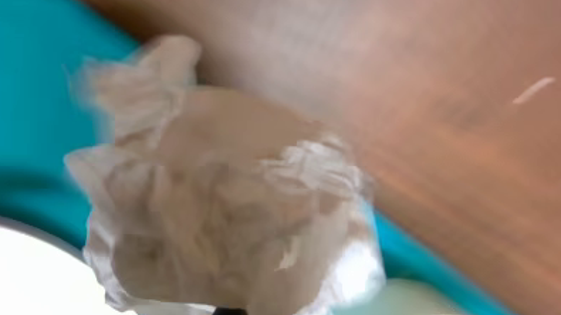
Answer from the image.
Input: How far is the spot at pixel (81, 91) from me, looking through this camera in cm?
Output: 18.8 centimeters
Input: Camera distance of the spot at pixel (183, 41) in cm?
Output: 19.3 centimeters
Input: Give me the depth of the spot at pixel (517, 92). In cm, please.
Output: 23.7 centimeters
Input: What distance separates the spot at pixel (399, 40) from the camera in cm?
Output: 21.4 centimeters
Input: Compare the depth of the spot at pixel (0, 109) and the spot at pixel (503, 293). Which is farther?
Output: the spot at pixel (503, 293)
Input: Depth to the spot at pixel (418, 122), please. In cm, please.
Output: 23.0 centimeters
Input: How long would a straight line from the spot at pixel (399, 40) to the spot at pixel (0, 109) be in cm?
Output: 17.6 centimeters
